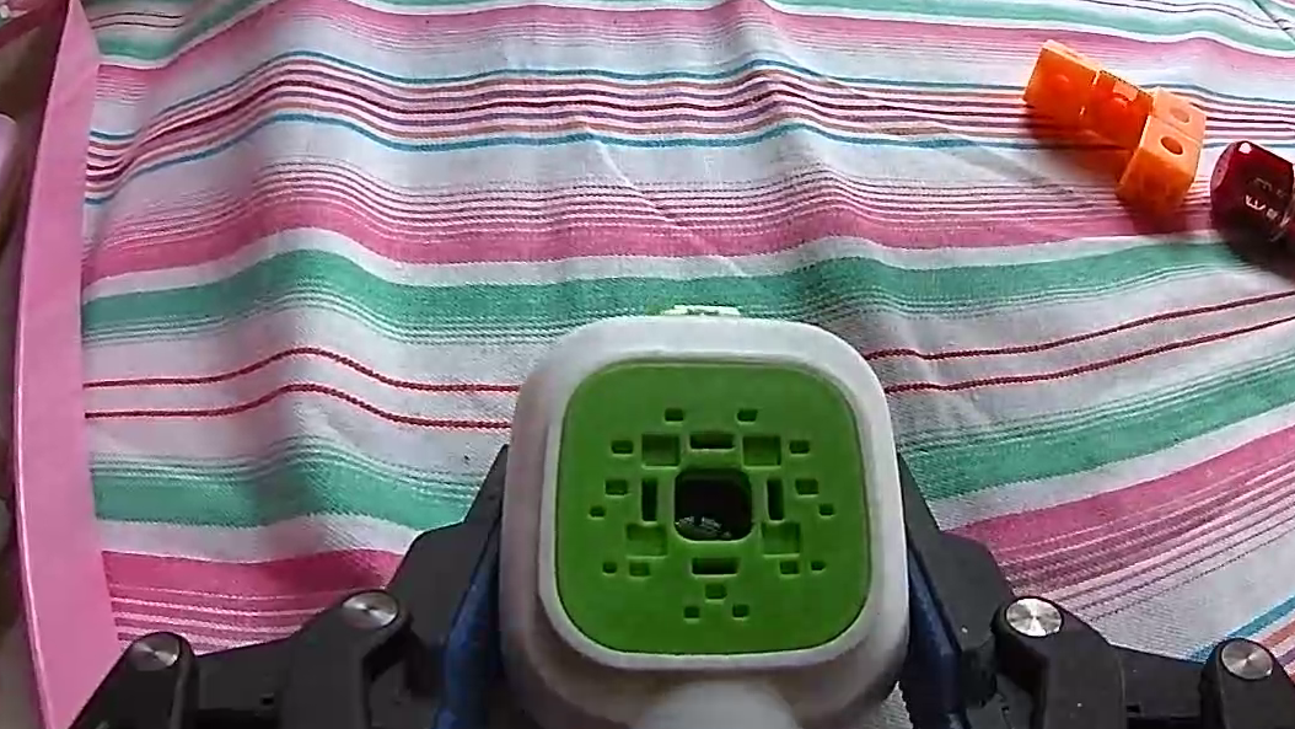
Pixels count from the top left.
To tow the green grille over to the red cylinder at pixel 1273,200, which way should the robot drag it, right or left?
Right.
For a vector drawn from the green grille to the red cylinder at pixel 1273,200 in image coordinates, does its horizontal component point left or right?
Right.
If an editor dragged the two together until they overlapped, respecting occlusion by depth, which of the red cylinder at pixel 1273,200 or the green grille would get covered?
The red cylinder.
